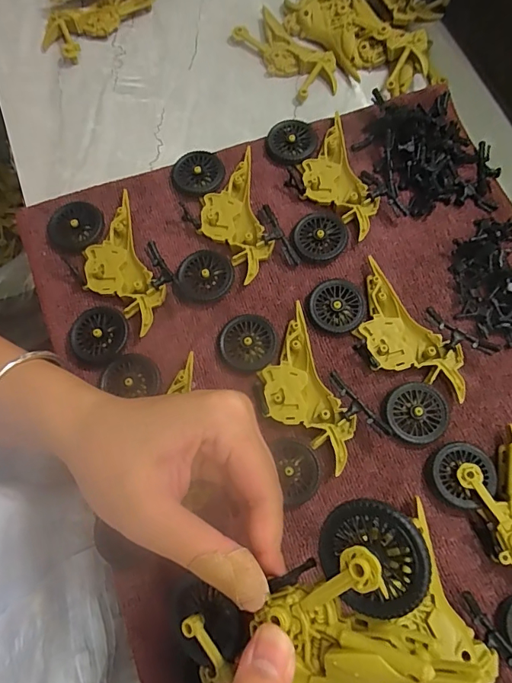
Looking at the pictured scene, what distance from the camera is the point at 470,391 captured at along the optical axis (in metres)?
0.27

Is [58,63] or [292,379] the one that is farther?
[58,63]

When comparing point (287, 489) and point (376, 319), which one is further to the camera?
point (376, 319)

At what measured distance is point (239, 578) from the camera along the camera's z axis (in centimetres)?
16.3

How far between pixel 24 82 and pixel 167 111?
4.82 inches

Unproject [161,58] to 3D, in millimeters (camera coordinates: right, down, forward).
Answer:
(-79, -236, 364)

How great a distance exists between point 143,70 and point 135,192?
4.90 inches

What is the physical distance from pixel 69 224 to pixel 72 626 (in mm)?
252

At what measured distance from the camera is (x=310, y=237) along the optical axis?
0.989 ft

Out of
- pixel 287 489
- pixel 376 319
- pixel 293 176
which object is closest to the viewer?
pixel 287 489

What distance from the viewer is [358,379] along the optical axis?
0.918 feet

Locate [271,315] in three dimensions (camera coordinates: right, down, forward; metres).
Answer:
(0.010, -0.017, 0.292)

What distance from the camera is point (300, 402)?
269 millimetres

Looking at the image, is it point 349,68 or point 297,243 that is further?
point 349,68

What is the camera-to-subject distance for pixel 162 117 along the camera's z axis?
347 mm

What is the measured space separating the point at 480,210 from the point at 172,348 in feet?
0.79

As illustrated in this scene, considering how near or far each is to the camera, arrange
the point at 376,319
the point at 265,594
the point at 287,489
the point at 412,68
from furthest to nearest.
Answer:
the point at 412,68 > the point at 376,319 > the point at 287,489 > the point at 265,594

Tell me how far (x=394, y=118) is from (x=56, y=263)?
264 millimetres

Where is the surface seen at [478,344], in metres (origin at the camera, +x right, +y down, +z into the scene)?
(0.138, 0.002, 0.271)

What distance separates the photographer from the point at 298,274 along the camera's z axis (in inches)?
11.83

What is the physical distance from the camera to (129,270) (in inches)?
11.64

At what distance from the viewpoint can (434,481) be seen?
256mm

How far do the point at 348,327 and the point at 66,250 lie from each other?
19.8 centimetres
